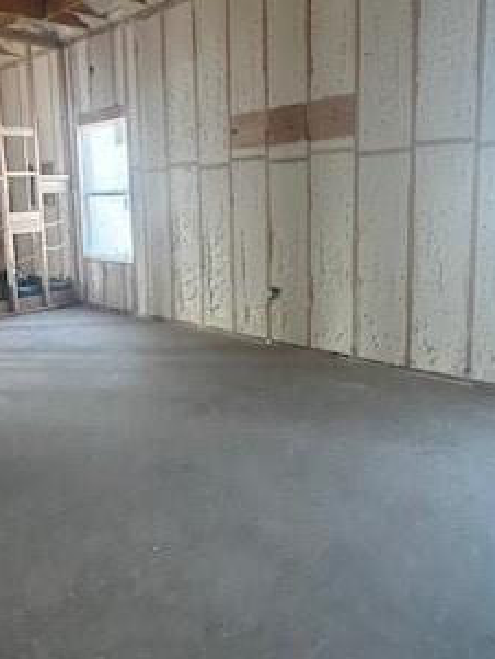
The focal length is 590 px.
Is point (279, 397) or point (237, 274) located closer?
point (279, 397)

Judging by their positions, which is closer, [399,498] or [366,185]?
[399,498]

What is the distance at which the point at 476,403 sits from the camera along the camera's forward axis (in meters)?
3.67

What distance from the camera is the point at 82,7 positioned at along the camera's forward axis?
538 cm

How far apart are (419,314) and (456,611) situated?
97.9 inches

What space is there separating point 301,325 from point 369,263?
81 centimetres

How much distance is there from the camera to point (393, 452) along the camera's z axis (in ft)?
9.92

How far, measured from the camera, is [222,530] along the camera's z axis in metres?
2.31

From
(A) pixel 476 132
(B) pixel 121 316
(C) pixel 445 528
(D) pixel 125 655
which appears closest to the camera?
(D) pixel 125 655

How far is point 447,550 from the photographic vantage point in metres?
2.24

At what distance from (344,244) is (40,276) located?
3882 millimetres

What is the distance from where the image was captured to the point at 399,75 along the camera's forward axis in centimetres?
391

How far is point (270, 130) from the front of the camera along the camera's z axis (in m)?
4.64

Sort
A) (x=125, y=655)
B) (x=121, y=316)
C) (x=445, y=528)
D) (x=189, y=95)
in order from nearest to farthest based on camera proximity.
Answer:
(x=125, y=655), (x=445, y=528), (x=189, y=95), (x=121, y=316)

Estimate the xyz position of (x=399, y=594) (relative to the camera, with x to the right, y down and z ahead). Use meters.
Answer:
(0.47, 0.82, 2.00)

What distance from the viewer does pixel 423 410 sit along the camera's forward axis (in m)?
3.57

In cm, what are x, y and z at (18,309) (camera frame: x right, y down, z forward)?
(-261, -25, 639)

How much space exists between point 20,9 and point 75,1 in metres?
0.64

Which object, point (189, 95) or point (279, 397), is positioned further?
point (189, 95)

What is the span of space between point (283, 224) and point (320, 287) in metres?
0.61

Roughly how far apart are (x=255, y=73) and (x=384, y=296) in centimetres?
209

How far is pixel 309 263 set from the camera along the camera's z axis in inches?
184

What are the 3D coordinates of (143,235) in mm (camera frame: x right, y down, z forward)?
(-1097, -1001, 5927)
